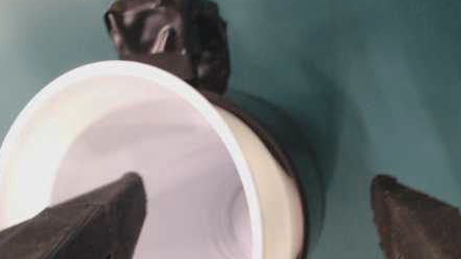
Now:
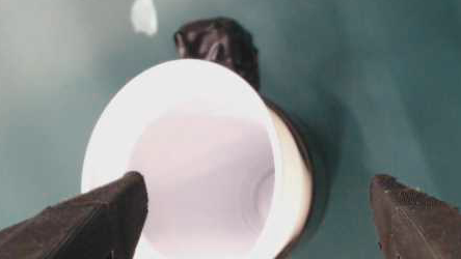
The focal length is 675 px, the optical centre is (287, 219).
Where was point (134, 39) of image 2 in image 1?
[64, 3]
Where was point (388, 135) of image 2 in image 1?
[398, 127]
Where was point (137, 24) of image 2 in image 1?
out of view
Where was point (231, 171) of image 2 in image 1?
[196, 181]
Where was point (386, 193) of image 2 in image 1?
on the gripper
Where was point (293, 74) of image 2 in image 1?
[273, 48]
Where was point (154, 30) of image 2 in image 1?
out of view
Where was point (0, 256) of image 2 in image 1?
on the gripper
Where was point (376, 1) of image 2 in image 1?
out of view
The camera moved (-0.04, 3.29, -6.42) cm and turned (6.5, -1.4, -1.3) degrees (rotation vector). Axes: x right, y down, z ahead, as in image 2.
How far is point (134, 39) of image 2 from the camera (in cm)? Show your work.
In image 1: (64, 3)
Lens distortion: small
With the camera's turn undone = (64, 3) rotated by (-6.5, 1.4, 1.3) degrees = (92, 81)
Parallax in x = 92 - 134 = -42 px
Pixels from centre = 92 - 287 = -195 px
Depth = (focal length × move right - pixels from centre × move ahead) / parallax = (675 × (-0.04) - (-195) × (-6.42)) / (-42) = (-27 - 1251.9) / (-42) = -1278.9 / (-42) = 30.5 cm
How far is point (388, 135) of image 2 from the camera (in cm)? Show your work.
In image 1: (398, 127)
Lens distortion: small
With the camera's turn undone = (398, 127) rotated by (-6.5, 1.4, 1.3) degrees = (415, 207)
Parallax in y = 207 - 135 = 72 px
Pixels from centre = 207 - 219 = -12 px
Depth = (focal length × move down - pixels from centre × move ahead) / parallax = (675 × 3.29 - (-12) × (-6.42)) / 72 = (2220.75 - 77.04) / 72 = 2143.71 / 72 = 29.8 cm
